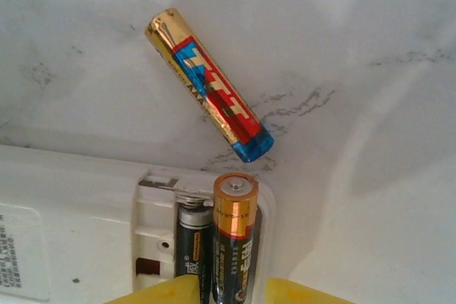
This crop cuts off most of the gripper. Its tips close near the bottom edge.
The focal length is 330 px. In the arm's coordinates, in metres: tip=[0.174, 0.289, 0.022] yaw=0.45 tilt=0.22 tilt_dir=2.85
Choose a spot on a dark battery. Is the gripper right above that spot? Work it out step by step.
Dark battery: pixel (192, 251)
Going straight down, the gripper lands at: (232, 293)
Offset right in the image: about -0.010 m
Offset up in the image: about 0.013 m
Image right, in the arm's axes = (cos(yaw), sin(yaw)) = (cos(0.45), sin(0.45)) = (0.900, 0.435)
Image up, in the arm's axes = (-sin(yaw), cos(yaw)) = (-0.435, 0.900)
Move = offset right * image right + offset up * image up = -0.010 * (0.900, 0.435) + 0.013 * (-0.435, 0.900) = (-0.015, 0.007) m
Goal = tip + move = (0.174, 0.289) + (-0.015, 0.007) = (0.159, 0.296) m
Distance to move = sqrt((-0.015)^2 + 0.007^2) = 0.017 m
Lined up (within 0.02 m)? 0.017 < 0.02, so yes
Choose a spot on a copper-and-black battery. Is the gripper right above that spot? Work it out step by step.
Copper-and-black battery: pixel (232, 239)
Going straight down, the gripper lands at: (232, 293)
Offset right in the image: about 0.001 m
Offset up in the image: about 0.020 m
Image right, in the arm's axes = (cos(yaw), sin(yaw)) = (cos(0.45), sin(0.45)) = (0.900, 0.435)
Image up, in the arm's axes = (-sin(yaw), cos(yaw)) = (-0.435, 0.900)
Move = offset right * image right + offset up * image up = 0.001 * (0.900, 0.435) + 0.020 * (-0.435, 0.900) = (-0.008, 0.018) m
Goal = tip + move = (0.174, 0.289) + (-0.008, 0.018) = (0.166, 0.307) m
Distance to move = sqrt((-0.008)^2 + 0.018^2) = 0.01970 m
Lined up (within 0.02 m)? 0.01970 < 0.02, so yes
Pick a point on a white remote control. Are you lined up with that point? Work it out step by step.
White remote control: pixel (53, 213)
Going straight down, the gripper lands at: (232, 293)
Offset right in the image: about -0.048 m
Offset up in the image: about 0.023 m
Image right, in the arm's axes = (cos(yaw), sin(yaw)) = (cos(0.45), sin(0.45)) = (0.900, 0.435)
Image up, in the arm's axes = (-sin(yaw), cos(yaw)) = (-0.435, 0.900)
Move = offset right * image right + offset up * image up = -0.048 * (0.900, 0.435) + 0.023 * (-0.435, 0.900) = (-0.053, 0.000) m
Goal = tip + move = (0.174, 0.289) + (-0.053, 0.000) = (0.121, 0.289) m
Distance to move = sqrt((-0.053)^2 + 0.000^2) = 0.053 m
Lined up (within 0.02 m)? 0.053 >= 0.02, so no
